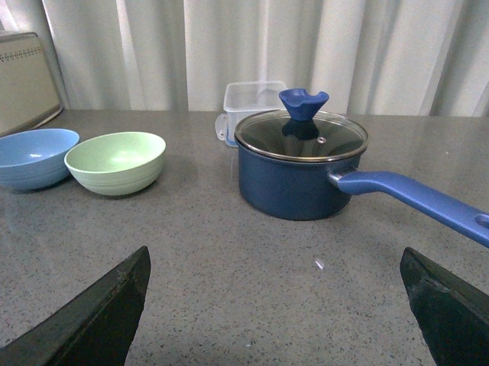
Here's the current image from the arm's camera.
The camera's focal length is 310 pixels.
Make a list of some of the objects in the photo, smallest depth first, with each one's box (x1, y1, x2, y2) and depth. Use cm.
- blue saucepan: [235, 89, 489, 248]; 33.5 cm
- light green bowl: [64, 132, 166, 196]; 49.2 cm
- light blue bowl: [0, 129, 79, 190]; 50.9 cm
- white curtain: [0, 0, 489, 116]; 68.5 cm
- clear plastic container: [215, 81, 287, 146]; 74.0 cm

